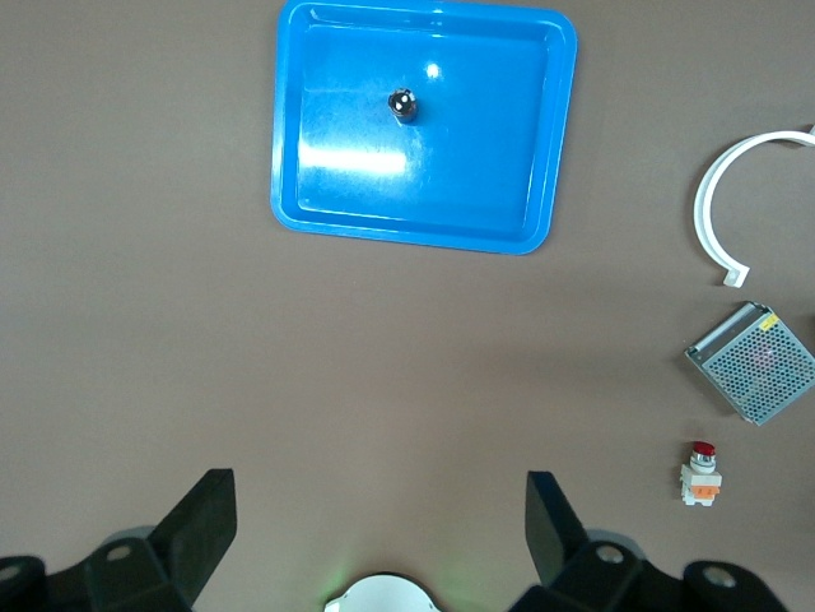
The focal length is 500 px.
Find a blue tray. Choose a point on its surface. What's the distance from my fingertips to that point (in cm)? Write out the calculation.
Where the fingertips would meet: pixel (380, 498), depth ≈ 16.4 cm
Blue tray: pixel (460, 177), depth ≈ 59.7 cm
Forward = object depth - fingertip depth = 59.7 - 16.4 = 43.3 cm
Right of the fingertips ≈ 6.9 cm
Down from the fingertips ≈ -22.4 cm
Distance = √(forward² + right² + down²) = √(43.3² + 6.9² + (-22.4)²) = 49.2 cm
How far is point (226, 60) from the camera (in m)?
0.587
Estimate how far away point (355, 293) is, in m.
0.634
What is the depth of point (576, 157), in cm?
58.2
